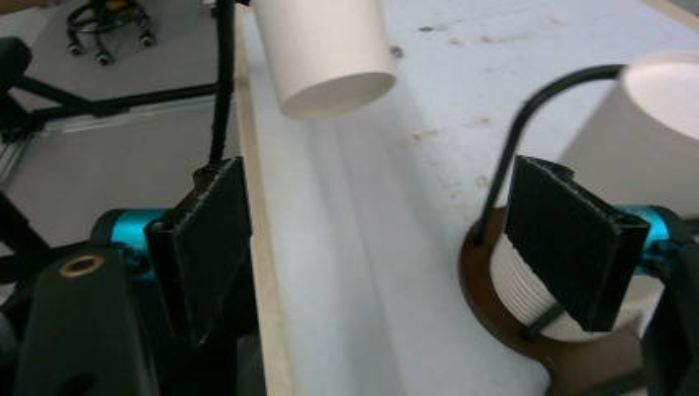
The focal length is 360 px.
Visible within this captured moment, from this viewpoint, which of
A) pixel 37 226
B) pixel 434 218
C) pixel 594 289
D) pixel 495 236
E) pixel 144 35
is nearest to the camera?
pixel 594 289

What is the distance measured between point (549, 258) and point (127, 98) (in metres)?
1.678

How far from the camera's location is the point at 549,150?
0.998ft

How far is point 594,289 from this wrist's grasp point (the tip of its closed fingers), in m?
0.058

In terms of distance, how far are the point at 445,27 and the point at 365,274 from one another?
351 mm

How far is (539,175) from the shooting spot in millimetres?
93

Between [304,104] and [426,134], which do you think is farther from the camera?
[426,134]

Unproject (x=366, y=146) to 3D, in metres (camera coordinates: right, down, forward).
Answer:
(0.016, -0.046, 0.321)

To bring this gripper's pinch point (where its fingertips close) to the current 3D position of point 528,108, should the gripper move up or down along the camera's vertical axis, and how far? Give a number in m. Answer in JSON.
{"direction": "up", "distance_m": 0.045}

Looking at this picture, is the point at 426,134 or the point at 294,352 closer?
the point at 294,352

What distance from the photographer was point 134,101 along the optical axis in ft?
4.641

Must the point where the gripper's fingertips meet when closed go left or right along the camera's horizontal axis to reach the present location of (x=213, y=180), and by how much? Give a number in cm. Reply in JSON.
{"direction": "left", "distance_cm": 4.2}

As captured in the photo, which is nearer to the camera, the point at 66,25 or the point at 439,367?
the point at 439,367

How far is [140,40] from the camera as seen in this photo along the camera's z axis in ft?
5.811

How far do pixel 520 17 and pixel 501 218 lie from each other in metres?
0.332

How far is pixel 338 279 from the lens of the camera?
0.243 metres

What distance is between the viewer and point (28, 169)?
1233mm

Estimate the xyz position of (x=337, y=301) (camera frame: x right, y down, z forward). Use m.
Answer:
(-0.008, 0.068, 0.234)

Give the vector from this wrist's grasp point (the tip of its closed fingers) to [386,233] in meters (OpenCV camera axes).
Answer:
(0.019, 0.020, 0.151)

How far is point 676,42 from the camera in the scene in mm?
395

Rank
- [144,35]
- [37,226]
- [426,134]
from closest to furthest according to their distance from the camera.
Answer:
[426,134]
[37,226]
[144,35]

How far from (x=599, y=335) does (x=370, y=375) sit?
12.8 cm

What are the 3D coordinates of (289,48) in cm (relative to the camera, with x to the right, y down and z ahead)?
(-2.4, -6.1, 14.6)

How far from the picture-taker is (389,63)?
0.503ft

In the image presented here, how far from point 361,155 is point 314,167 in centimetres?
4.3

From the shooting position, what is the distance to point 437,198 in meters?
0.279

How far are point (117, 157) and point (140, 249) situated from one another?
4.594 ft
